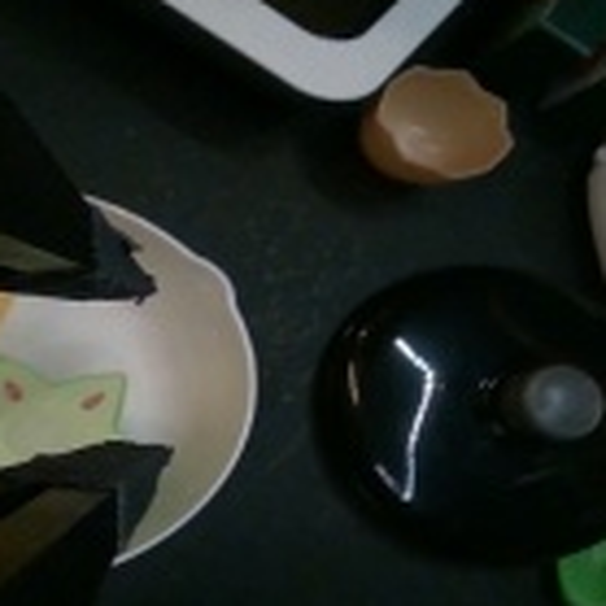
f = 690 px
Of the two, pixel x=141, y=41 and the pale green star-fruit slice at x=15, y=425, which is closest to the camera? pale green star-fruit slice at x=15, y=425
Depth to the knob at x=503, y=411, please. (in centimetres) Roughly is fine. 24
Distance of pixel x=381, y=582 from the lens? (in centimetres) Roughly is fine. 23
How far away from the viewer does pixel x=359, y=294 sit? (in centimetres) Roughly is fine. 26
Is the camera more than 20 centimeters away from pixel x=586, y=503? Yep.
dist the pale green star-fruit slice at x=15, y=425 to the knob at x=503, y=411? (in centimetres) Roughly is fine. 13
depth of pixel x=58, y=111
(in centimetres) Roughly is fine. 23
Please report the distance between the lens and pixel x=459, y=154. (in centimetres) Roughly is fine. 27
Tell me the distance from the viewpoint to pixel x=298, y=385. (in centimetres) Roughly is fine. 24
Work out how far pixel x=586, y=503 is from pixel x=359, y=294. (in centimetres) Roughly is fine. 10
